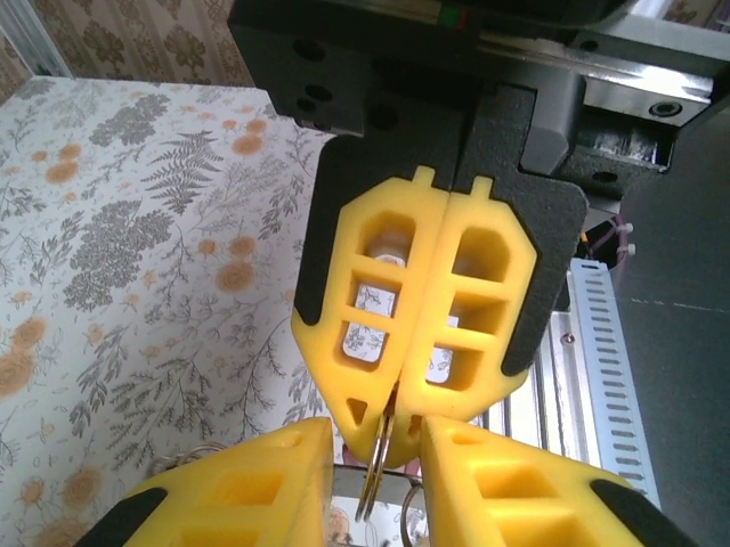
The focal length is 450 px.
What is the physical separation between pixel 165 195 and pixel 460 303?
527mm

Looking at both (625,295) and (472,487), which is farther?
(625,295)

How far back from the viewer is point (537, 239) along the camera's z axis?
8.6 cm

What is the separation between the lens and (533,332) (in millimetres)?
90

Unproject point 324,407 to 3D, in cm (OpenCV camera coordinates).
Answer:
(-3.8, 11.5, 38.3)

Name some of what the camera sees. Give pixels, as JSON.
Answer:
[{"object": "keyring", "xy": [376, 484]}]

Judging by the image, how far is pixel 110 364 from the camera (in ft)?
1.345

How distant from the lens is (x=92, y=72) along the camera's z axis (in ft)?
2.536

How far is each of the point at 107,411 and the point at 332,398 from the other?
1.225 ft

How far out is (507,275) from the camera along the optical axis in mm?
88

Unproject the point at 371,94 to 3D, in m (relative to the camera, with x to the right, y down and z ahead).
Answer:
(0.000, -0.037, 0.090)

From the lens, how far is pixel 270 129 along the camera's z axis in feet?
2.014

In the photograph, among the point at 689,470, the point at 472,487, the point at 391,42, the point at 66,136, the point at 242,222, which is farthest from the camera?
the point at 66,136

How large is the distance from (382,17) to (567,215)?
0.172 feet

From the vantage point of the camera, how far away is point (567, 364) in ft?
1.320

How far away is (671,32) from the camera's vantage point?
85 mm

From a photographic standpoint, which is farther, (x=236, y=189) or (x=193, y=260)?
(x=236, y=189)
